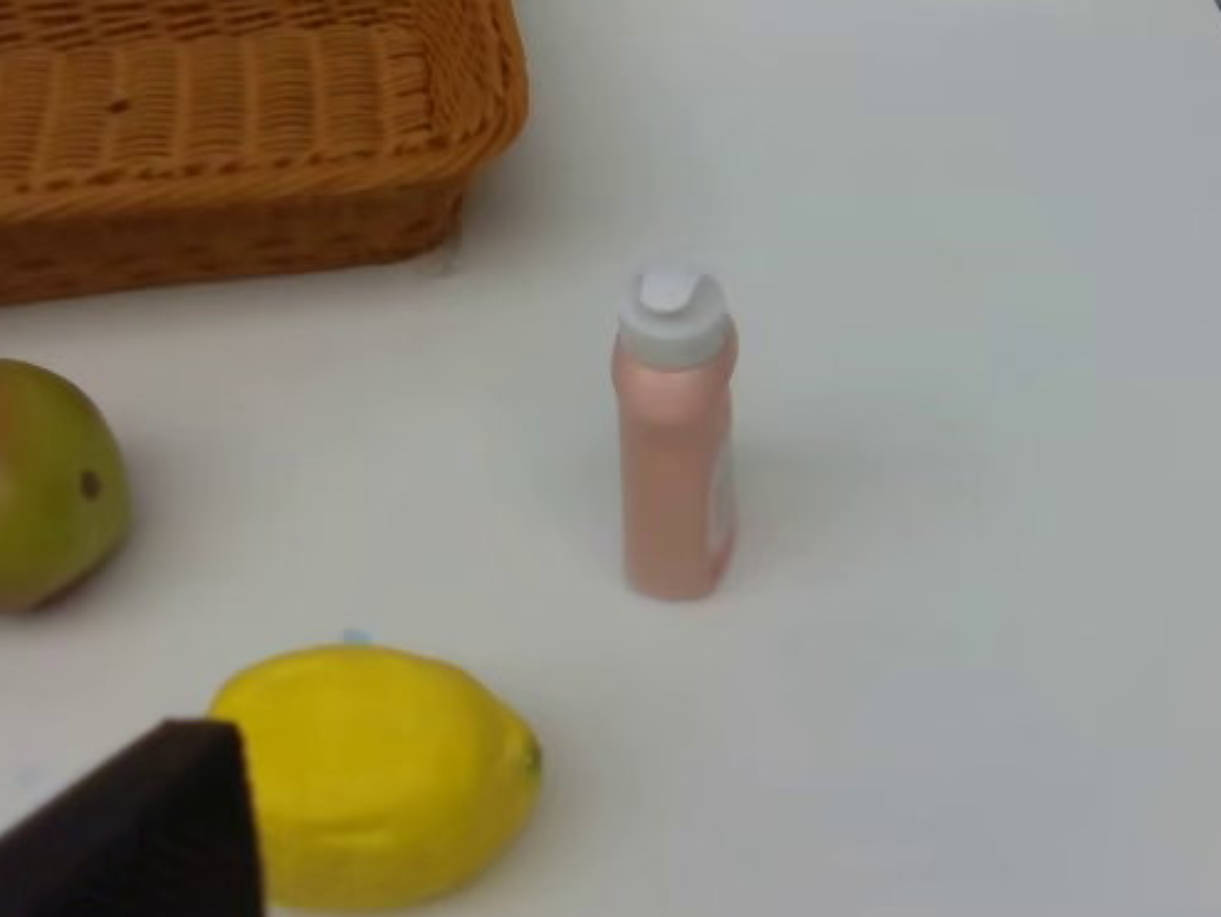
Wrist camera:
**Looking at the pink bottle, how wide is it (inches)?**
1.2

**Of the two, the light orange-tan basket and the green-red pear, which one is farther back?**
light orange-tan basket

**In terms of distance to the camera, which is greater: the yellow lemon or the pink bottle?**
pink bottle

